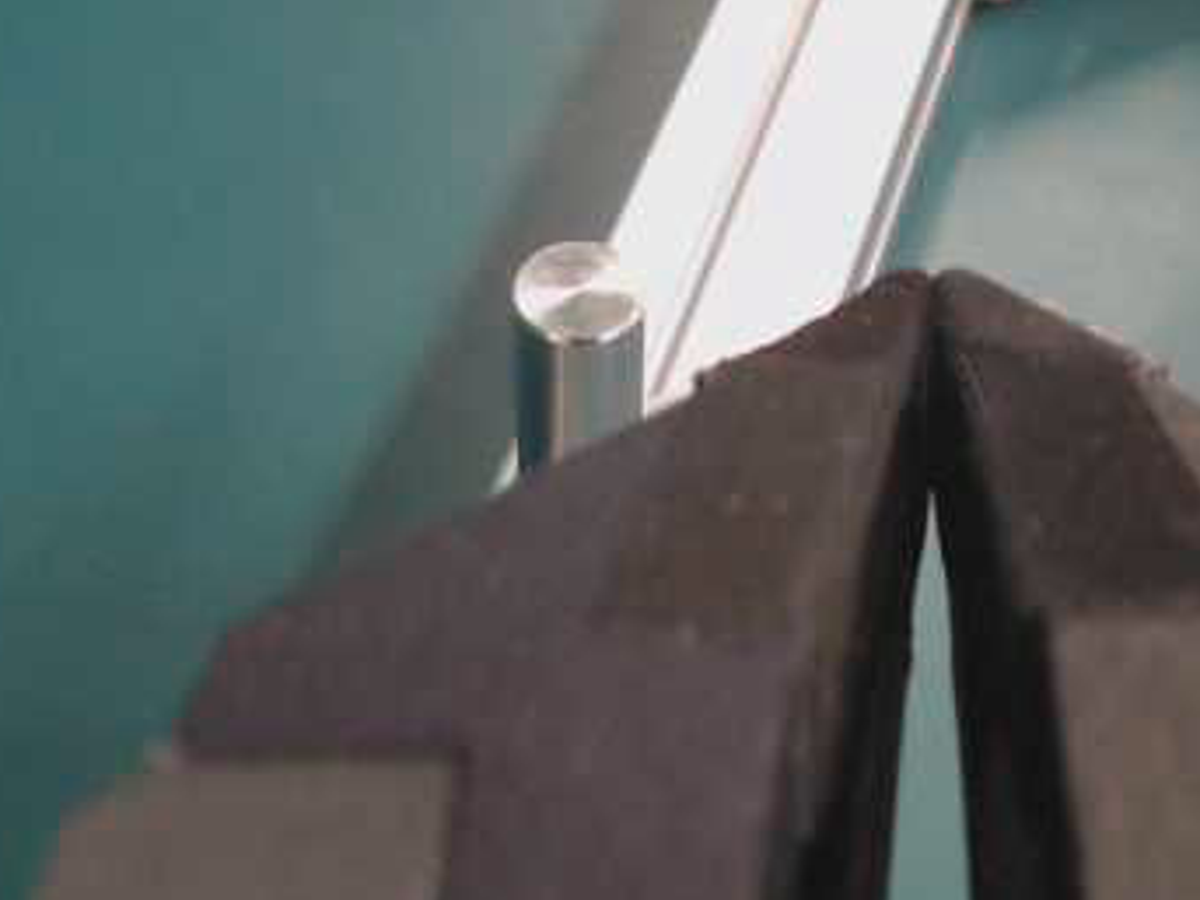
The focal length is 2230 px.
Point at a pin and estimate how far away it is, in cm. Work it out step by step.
Position in the image: (579, 348)
Opposite edges: (516, 358), (641, 358)
Size in pixels = 641 - 516 = 125 px
Actual size ~ 1.1 cm
Depth = focal length * actual size / size in pixels = 2230 * 1.1 / 125 = 19.6 cm
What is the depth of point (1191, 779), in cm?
7.1
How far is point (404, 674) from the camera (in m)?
0.078
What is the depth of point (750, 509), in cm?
9.6
